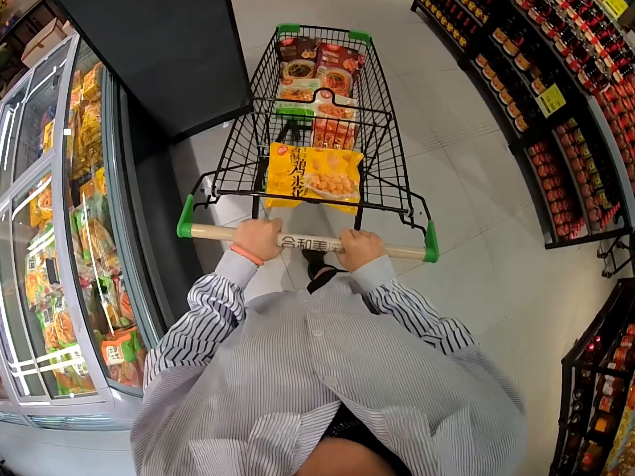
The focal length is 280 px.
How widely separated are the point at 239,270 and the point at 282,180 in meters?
0.316

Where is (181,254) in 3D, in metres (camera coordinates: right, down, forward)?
(-0.700, 0.084, 1.294)

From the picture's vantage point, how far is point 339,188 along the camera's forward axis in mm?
702

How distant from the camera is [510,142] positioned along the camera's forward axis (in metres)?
1.603

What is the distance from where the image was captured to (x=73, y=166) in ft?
2.791

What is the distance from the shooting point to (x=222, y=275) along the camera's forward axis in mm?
447

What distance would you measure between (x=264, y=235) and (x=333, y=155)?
1.175ft

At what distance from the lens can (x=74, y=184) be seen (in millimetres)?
916

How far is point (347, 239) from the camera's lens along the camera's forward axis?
48.7cm

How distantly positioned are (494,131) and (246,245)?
2052 millimetres

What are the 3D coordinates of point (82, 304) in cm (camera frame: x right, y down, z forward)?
(-60.3, 17.5, 50.0)

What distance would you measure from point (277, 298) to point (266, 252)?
3.84 inches

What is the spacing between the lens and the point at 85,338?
1.522ft

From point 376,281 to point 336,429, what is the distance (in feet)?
1.089

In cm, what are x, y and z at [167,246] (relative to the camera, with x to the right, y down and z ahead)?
(-76.7, 4.2, 126.4)

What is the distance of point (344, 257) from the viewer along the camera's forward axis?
50.8cm

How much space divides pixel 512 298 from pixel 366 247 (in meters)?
1.582

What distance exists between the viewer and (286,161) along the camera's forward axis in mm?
695
